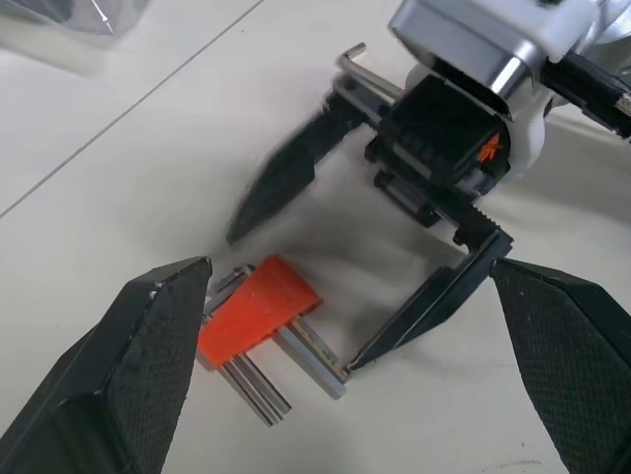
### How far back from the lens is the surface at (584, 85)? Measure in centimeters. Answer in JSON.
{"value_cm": 10}

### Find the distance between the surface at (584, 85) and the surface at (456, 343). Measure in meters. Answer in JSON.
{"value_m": 0.10}

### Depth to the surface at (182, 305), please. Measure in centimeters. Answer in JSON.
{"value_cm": 8}

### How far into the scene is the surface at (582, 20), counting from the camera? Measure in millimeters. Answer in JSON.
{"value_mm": 102}

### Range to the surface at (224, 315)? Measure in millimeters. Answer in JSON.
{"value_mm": 167}

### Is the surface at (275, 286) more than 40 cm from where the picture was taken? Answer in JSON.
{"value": false}

